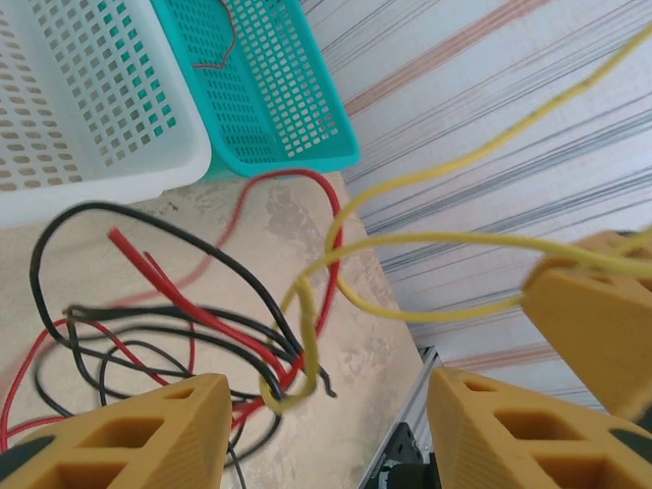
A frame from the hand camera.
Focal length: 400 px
The spot at 610,222 — depth? Give it in mm.
=> Around 584 millimetres
Find the distance between the spot at 172,367 and the camera. Give it in mm.
=> Around 334 millimetres
what depth is the spot at 619,383 at
Give it in mm.
=> Around 100 millimetres
